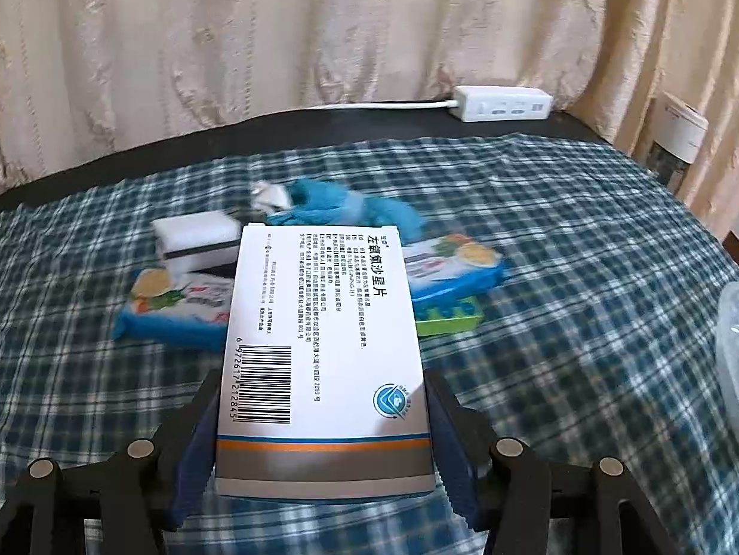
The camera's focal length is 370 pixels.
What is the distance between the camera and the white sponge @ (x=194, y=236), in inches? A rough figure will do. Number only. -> 9
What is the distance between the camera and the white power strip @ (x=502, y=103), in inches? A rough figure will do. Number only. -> 17
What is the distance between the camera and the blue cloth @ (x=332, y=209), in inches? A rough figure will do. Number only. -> 9
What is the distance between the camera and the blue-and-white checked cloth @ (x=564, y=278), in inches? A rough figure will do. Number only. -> 10
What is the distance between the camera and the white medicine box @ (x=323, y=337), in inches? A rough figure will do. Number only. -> 4
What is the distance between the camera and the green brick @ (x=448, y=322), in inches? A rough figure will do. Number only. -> 8
